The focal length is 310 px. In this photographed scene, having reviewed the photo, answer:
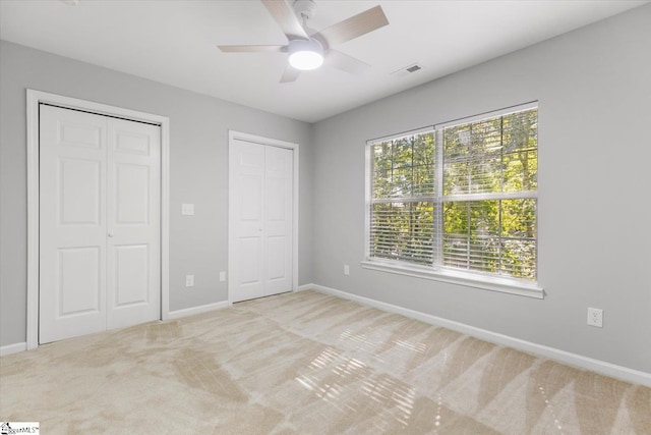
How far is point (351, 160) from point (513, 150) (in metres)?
1.95

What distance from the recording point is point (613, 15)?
2.18 meters

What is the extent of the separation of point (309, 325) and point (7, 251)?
267cm

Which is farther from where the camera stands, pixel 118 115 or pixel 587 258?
pixel 118 115

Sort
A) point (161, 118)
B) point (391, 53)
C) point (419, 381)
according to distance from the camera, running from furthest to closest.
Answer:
point (161, 118) → point (391, 53) → point (419, 381)

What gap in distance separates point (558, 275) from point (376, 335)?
1.59m

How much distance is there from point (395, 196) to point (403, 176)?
0.25 meters

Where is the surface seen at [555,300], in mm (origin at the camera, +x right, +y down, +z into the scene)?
(1819, 651, 2443)

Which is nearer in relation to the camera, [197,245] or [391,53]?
[391,53]

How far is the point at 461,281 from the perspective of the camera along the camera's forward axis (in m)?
3.00

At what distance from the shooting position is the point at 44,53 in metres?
2.68

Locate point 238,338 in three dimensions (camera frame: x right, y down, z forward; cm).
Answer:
(-80, 112, 286)

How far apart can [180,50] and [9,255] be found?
7.25 ft

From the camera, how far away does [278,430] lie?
1649mm

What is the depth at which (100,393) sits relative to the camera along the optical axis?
198 cm

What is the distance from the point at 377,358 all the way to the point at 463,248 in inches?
54.6

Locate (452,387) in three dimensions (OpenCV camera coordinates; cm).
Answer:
(84, 113, 206)

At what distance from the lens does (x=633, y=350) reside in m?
2.12

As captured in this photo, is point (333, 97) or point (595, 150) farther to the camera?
point (333, 97)

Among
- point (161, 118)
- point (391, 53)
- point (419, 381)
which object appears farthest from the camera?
point (161, 118)

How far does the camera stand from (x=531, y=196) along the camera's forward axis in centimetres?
261

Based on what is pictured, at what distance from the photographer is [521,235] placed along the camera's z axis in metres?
2.68

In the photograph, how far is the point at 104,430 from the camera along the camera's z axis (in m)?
1.64
